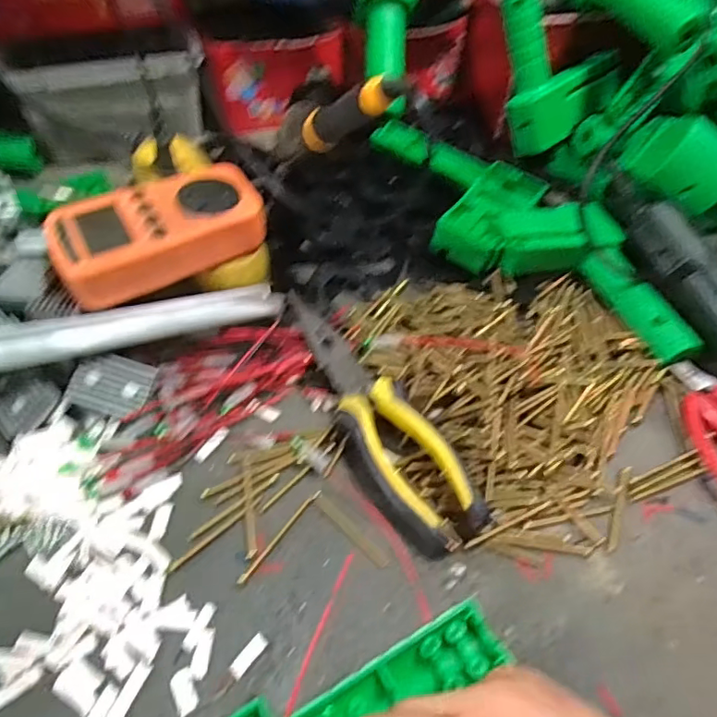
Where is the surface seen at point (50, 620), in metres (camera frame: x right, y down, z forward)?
(-0.149, 0.127, 0.261)

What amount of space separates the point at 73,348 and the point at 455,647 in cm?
26.0

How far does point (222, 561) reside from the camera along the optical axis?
0.936ft

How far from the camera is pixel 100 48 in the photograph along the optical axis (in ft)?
1.833

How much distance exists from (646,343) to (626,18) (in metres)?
0.287

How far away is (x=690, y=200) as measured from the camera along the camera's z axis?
0.394 metres

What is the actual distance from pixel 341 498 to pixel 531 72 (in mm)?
415

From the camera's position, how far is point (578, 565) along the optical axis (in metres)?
0.290

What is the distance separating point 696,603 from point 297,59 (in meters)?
0.522

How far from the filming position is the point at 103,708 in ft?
0.789

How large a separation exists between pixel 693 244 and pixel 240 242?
12.57 inches

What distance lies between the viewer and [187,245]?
0.337 meters

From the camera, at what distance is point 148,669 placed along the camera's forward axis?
251 millimetres

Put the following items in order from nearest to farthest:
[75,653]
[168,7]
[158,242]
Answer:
[75,653] → [158,242] → [168,7]

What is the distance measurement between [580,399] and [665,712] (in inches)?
6.67

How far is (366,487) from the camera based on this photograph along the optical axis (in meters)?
0.311

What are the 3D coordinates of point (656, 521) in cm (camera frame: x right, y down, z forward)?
(17.3, 9.4, 31.2)

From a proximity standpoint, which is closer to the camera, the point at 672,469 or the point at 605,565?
the point at 605,565

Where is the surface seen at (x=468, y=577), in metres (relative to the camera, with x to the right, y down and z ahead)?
(0.058, 0.115, 0.282)

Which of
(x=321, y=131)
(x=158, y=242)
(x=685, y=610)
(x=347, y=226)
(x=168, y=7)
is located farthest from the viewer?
(x=168, y=7)

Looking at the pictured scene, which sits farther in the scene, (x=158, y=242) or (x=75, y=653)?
(x=158, y=242)

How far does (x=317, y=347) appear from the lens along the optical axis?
1.135ft

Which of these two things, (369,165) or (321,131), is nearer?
(321,131)
